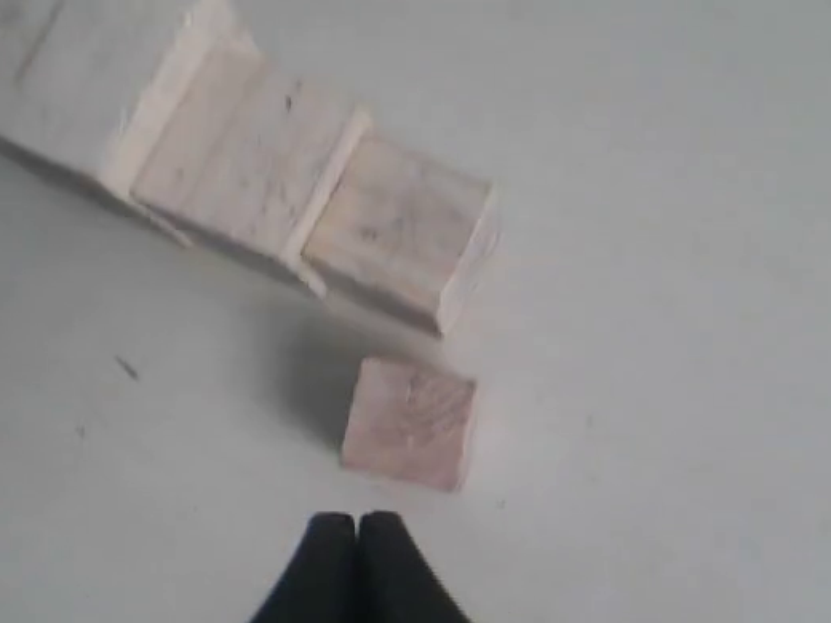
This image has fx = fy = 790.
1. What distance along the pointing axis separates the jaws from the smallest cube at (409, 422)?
roughly 126 mm
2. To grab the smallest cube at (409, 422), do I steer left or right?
right
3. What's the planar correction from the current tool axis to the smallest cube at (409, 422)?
18 mm to the right; 35 mm down
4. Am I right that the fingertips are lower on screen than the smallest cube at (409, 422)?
yes
